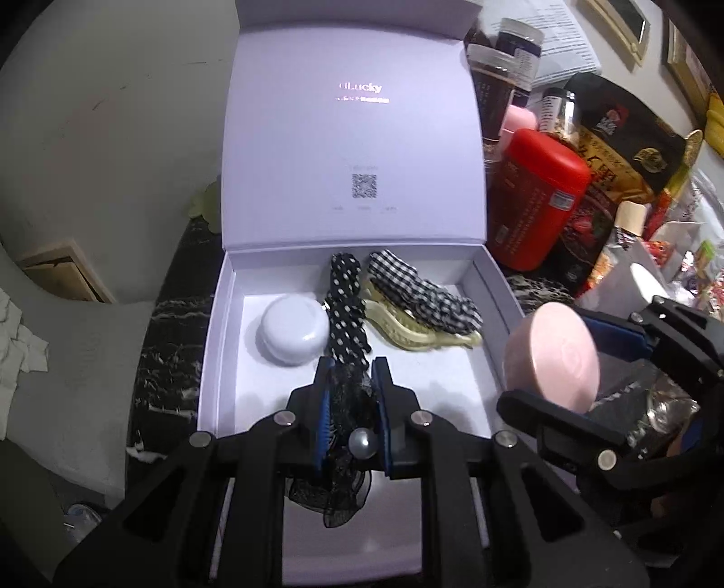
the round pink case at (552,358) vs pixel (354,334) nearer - the round pink case at (552,358)
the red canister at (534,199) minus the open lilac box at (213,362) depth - 0.071 m
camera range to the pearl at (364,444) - 0.082 m
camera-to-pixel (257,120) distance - 0.180 m
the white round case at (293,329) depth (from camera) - 0.186 m
